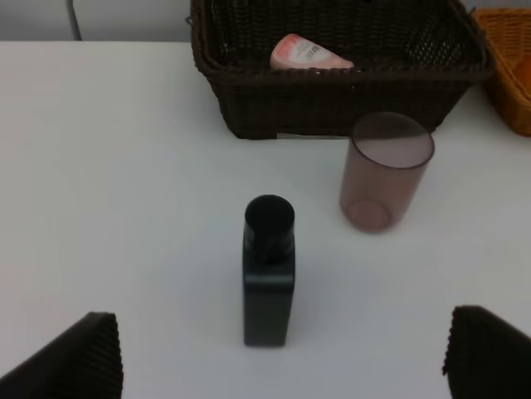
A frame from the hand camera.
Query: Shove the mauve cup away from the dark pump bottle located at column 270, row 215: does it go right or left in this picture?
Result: right
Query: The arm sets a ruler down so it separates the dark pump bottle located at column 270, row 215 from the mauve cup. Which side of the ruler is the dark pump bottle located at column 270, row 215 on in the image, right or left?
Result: left
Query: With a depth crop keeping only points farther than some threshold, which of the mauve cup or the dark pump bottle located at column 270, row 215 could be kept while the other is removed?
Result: the mauve cup
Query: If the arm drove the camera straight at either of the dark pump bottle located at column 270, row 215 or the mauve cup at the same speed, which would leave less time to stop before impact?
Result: the dark pump bottle
